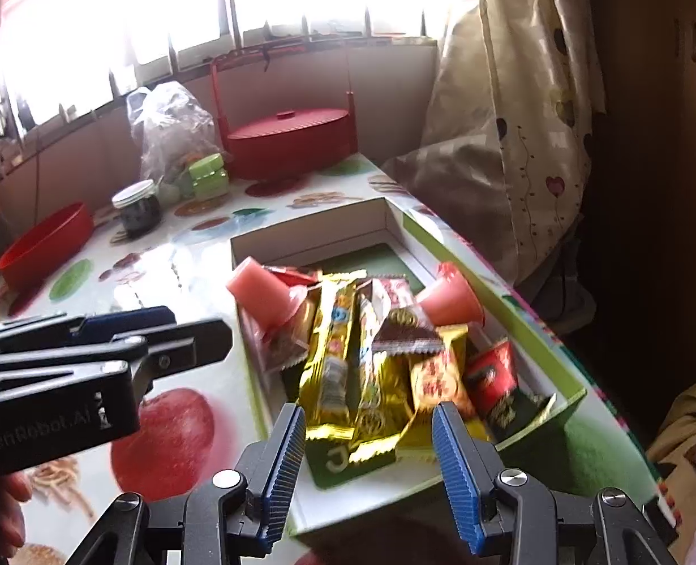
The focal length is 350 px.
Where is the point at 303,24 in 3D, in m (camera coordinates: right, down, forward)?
(-0.103, -0.560, 0.594)

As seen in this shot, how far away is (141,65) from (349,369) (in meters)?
0.780

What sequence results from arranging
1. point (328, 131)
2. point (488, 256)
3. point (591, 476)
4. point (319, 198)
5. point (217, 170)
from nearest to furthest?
1. point (591, 476)
2. point (319, 198)
3. point (217, 170)
4. point (328, 131)
5. point (488, 256)

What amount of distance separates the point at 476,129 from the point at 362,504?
29.14 inches

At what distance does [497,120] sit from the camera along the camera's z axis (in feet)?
1.827

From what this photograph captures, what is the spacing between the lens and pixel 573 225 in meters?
0.581

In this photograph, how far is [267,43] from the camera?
591mm

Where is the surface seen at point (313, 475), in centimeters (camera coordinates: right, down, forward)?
(-1.8, 9.5, 15.3)

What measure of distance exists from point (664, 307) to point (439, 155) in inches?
25.13

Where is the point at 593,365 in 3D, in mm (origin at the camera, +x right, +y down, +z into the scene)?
(703, 218, 795)

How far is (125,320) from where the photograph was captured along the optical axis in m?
0.149

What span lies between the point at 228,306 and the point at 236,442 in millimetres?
126

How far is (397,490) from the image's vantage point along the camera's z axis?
142 millimetres

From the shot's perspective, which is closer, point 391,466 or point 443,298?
point 391,466

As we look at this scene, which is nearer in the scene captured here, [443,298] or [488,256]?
[443,298]

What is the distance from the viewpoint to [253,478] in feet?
0.246

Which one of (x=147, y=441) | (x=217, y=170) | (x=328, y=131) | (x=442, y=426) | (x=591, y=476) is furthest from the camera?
(x=328, y=131)

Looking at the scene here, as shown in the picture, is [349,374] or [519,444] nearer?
[519,444]

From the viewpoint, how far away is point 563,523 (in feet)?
0.176

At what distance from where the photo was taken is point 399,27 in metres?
0.654

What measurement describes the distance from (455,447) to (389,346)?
7.8 cm

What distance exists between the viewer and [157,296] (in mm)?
302

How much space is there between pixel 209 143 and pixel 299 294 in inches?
16.71
